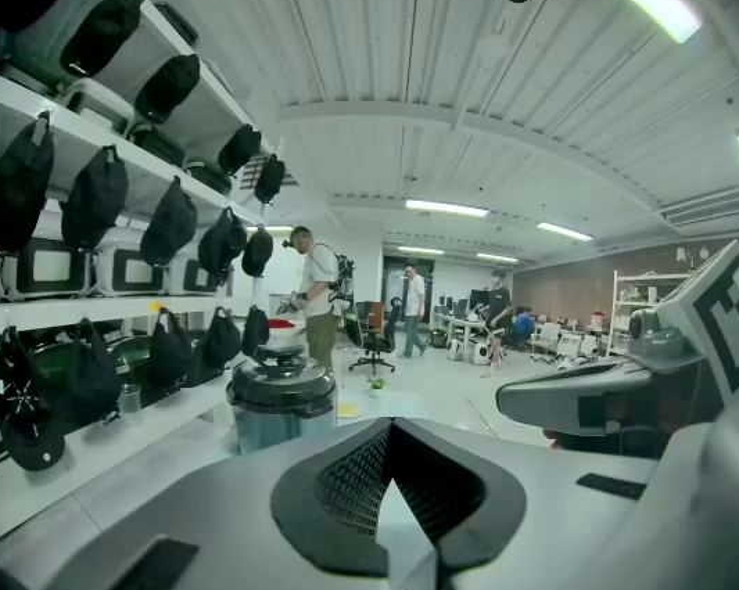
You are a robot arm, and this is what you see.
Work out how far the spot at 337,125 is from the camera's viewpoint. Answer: 1.98 m
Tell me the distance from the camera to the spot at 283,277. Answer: 4.62 m
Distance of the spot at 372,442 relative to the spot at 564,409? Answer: 0.10 m
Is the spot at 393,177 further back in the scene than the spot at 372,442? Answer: yes
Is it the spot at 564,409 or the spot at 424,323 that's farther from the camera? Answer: the spot at 424,323
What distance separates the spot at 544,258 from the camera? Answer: 4.23 m
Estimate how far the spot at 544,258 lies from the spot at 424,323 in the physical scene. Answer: 3.51 m
